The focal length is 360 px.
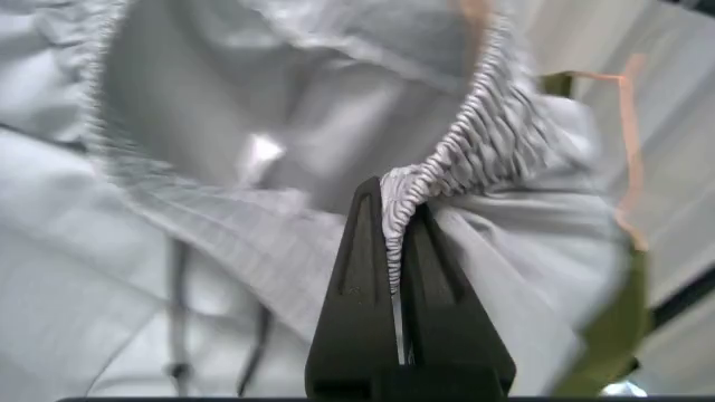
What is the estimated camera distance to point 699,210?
0.930 m

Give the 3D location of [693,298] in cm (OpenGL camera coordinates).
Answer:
(38.2, -10.9, -40.0)

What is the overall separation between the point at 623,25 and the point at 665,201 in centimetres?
48.4

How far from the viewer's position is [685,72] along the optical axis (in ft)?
2.632

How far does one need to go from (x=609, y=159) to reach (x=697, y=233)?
0.314m

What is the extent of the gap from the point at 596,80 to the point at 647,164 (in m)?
0.264

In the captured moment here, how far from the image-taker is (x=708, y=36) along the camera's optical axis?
0.753 metres

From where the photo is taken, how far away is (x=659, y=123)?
0.867 metres

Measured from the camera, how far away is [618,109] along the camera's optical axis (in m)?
0.904

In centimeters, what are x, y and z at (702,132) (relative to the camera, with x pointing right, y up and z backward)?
(83.3, 16.5, -84.9)

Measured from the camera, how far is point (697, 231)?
37.65 inches

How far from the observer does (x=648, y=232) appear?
101.6 cm

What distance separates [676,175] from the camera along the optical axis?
0.918 m

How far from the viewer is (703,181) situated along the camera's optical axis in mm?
896

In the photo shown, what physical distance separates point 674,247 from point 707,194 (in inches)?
7.05

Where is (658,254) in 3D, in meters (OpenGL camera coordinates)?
(0.889, -0.153, -1.037)
